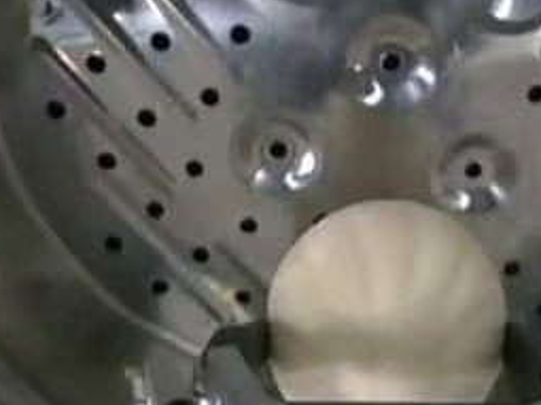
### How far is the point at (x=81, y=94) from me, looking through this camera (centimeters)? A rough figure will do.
approx. 24 centimeters

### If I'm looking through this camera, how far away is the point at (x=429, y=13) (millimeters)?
approx. 219 millimeters

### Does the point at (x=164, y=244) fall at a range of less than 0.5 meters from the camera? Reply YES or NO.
YES

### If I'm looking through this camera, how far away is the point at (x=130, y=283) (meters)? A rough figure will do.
approx. 0.26 meters

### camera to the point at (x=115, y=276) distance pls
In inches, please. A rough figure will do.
approx. 10 inches

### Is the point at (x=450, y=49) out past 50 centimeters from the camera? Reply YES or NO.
NO

